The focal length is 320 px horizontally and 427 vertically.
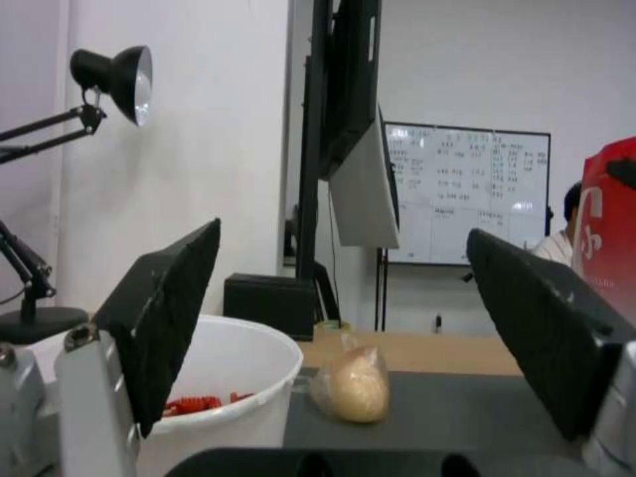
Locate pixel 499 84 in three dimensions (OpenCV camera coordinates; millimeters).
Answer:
(1673, -1070, 2911)

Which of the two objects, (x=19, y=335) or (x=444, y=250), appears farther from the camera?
(x=444, y=250)

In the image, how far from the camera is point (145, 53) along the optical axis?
66.7 cm

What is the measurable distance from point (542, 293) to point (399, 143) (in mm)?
2904

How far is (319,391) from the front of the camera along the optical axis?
0.45 meters

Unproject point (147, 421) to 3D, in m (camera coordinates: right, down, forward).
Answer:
(-0.045, 0.036, 0.085)

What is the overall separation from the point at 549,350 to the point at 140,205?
2.971 feet

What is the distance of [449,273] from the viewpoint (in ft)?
10.06

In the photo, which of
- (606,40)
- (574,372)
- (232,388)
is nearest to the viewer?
(574,372)

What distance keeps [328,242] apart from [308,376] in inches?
95.13

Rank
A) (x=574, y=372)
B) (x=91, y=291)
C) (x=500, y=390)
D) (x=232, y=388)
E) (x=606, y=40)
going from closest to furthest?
(x=574, y=372) → (x=232, y=388) → (x=500, y=390) → (x=91, y=291) → (x=606, y=40)

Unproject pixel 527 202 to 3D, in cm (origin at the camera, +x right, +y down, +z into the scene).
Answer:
(195.7, -27.0, 295.9)

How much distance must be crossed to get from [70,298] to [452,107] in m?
2.97

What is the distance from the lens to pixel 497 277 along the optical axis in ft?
0.35

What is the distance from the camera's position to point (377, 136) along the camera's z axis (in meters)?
1.75

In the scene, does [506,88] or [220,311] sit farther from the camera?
[506,88]

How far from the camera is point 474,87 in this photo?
2.90m

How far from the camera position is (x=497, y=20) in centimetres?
283.2

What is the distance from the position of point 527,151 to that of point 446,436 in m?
3.19

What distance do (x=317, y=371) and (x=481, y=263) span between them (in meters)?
0.49

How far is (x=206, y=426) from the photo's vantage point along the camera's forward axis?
0.22m

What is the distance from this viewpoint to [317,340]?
734mm

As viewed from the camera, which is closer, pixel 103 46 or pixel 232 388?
pixel 232 388
